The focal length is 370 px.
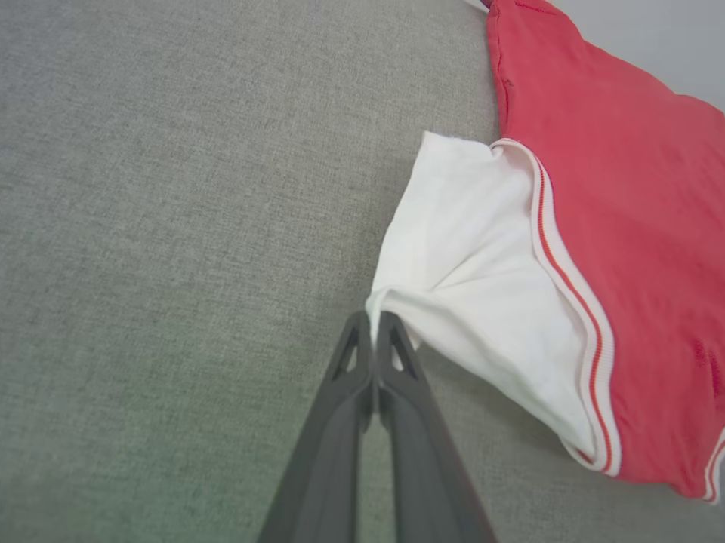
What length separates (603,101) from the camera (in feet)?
0.782

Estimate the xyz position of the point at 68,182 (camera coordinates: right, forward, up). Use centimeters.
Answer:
(-11.3, 14.4, 3.5)

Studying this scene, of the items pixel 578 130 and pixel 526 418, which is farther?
pixel 578 130

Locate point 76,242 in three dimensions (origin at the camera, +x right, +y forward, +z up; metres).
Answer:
(-0.104, 0.137, 0.011)

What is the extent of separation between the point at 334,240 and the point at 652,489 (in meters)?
0.181

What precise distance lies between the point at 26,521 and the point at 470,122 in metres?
0.246

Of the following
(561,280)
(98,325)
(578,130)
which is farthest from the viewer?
(578,130)

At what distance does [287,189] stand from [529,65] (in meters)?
0.183

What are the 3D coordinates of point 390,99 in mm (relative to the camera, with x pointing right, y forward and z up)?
(16, 199, 94)

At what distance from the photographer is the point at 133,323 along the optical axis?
0.132m

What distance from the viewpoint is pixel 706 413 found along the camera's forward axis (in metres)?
0.170

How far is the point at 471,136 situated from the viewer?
0.200 m

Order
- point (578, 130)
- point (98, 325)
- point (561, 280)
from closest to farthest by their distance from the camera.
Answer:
1. point (98, 325)
2. point (561, 280)
3. point (578, 130)

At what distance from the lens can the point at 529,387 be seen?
13.6 centimetres

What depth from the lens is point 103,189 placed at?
0.146 meters

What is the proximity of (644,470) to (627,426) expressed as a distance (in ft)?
0.064

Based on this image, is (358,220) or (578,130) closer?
(358,220)

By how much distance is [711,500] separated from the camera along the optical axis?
16.2 centimetres

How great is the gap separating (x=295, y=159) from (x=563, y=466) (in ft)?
0.578

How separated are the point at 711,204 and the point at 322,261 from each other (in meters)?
0.267

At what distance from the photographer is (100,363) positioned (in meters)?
0.126

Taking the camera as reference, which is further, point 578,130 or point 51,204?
point 578,130

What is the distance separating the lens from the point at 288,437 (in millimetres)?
130
